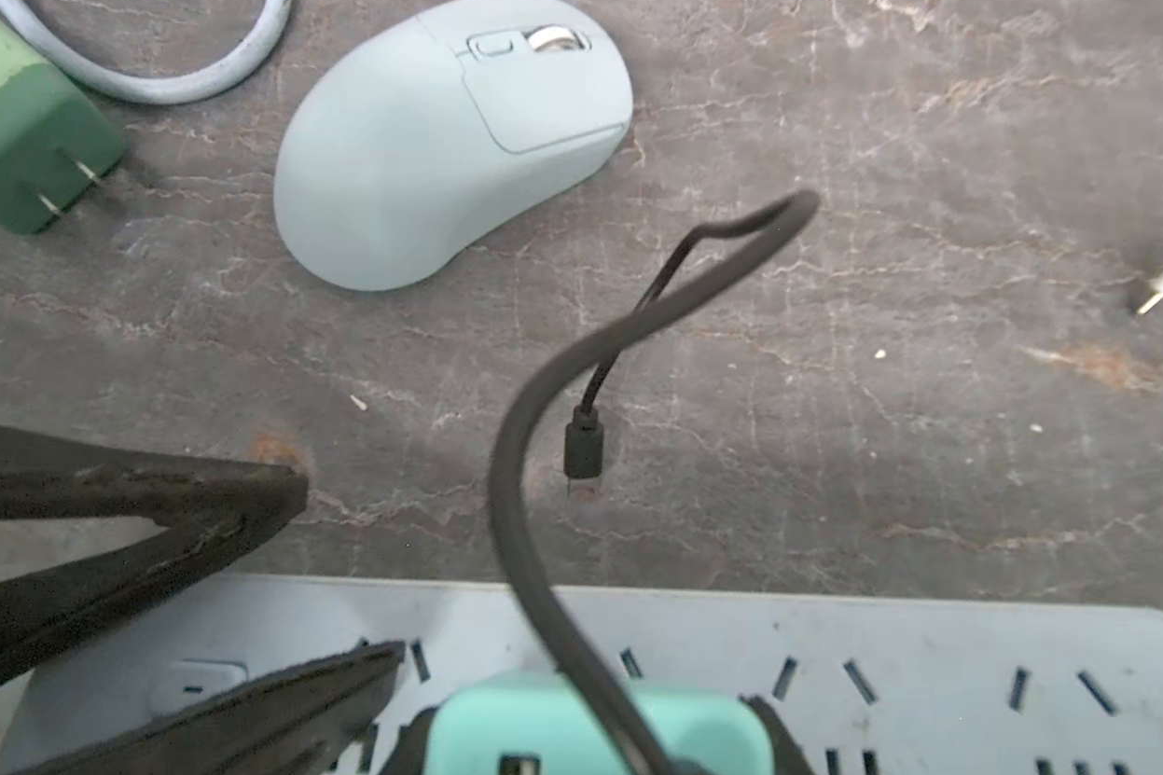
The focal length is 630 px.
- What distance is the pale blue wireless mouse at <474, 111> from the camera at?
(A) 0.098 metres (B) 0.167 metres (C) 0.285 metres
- (B)
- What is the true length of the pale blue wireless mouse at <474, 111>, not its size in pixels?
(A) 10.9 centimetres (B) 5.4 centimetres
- (A)
